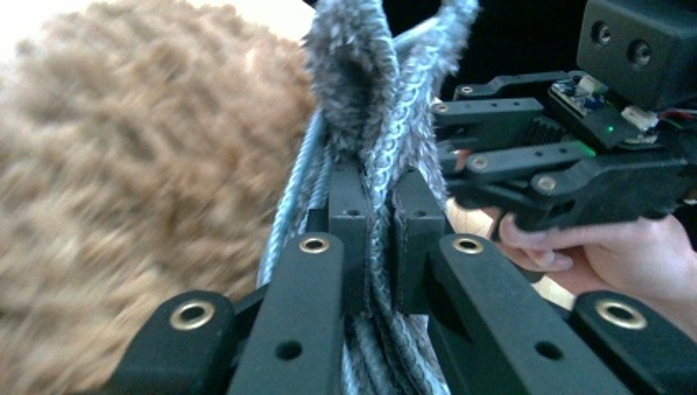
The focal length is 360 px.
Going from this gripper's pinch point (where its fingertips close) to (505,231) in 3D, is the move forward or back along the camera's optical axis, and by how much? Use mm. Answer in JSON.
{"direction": "forward", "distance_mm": 31}

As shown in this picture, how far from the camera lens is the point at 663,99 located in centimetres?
12.5

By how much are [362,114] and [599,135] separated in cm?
9.4

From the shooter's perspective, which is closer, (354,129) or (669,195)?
(354,129)

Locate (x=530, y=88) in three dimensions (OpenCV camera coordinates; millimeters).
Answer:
(88, -53, 172)

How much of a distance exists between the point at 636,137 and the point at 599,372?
121 millimetres

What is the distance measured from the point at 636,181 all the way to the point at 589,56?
0.063 m

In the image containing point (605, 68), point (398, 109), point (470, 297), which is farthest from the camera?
point (605, 68)

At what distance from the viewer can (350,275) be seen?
0.085 metres

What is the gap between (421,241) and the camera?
81mm

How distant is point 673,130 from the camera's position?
0.436 ft

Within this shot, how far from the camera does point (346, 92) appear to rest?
0.106 m

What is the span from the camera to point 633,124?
0.444 feet

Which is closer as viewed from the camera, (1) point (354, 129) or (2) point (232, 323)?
(2) point (232, 323)

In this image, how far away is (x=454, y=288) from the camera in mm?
66

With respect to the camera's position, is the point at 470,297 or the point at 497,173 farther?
the point at 497,173

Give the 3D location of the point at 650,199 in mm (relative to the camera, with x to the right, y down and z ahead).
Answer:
(109, 1, 128)

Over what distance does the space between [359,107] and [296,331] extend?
0.072 m

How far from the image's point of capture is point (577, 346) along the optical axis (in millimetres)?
49

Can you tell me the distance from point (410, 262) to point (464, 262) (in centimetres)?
1.6

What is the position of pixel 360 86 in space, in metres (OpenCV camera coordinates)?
(0.004, -0.033, 0.105)

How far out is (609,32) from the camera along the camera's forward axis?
0.142 meters

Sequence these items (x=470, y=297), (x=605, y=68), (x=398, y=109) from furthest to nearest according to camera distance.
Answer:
(x=605, y=68) > (x=398, y=109) > (x=470, y=297)

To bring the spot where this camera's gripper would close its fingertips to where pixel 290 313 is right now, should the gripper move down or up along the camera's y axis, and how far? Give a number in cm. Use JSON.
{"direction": "down", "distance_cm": 2.3}

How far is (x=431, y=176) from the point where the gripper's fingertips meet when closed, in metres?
0.028

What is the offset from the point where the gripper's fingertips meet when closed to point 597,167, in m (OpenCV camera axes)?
(0.077, -0.005, 0.009)

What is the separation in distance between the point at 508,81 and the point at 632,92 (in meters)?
0.053
